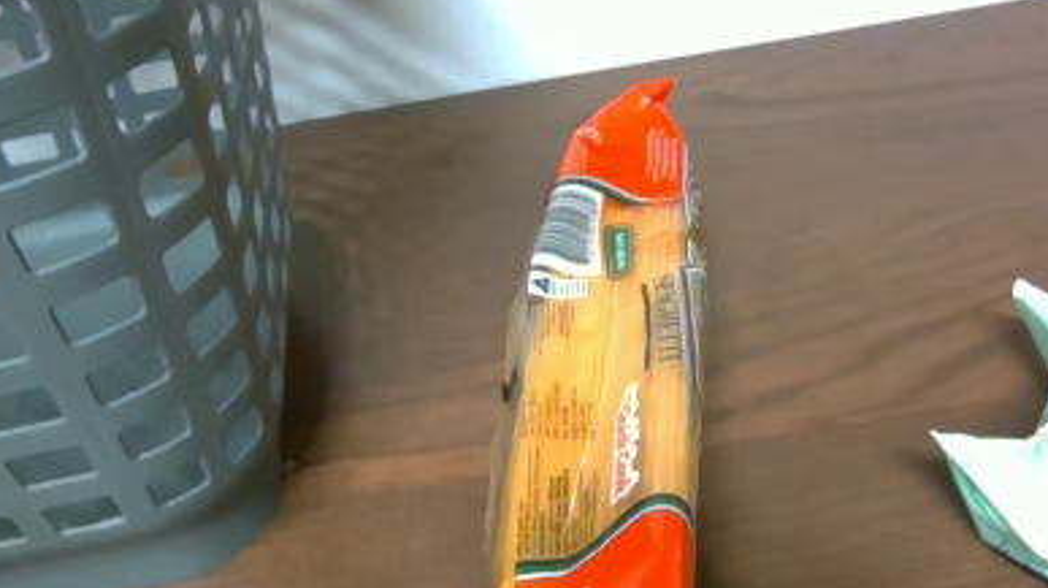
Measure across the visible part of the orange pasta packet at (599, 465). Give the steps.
True size ~ 6.0 cm
Edges: (493, 464), (696, 466)
Size in the image = sqrt((696 - 493)**2 + (466 - 464)**2) = 203 px
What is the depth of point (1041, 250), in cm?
36.6
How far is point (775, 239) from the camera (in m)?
0.402
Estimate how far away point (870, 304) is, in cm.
35.8
